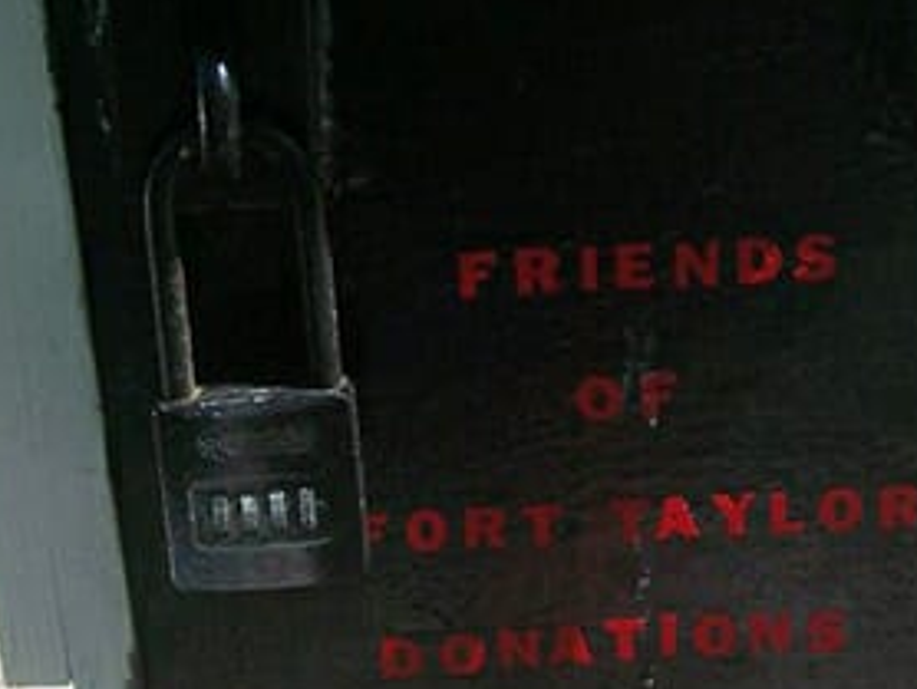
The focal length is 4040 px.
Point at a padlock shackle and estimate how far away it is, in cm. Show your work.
Position in the image: (298, 225)
Edges: (196, 130), (275, 384)
Size in pixels = √((275 − 196)² + (384 − 130)²) = 266 px
Actual size ≈ 5.6 cm
Depth = focal length × actual size ÷ size in pixels = 4040 × 5.6 ÷ 266 = 85.1 cm
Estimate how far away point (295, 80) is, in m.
0.84
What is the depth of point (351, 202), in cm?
86.0
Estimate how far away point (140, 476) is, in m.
0.89
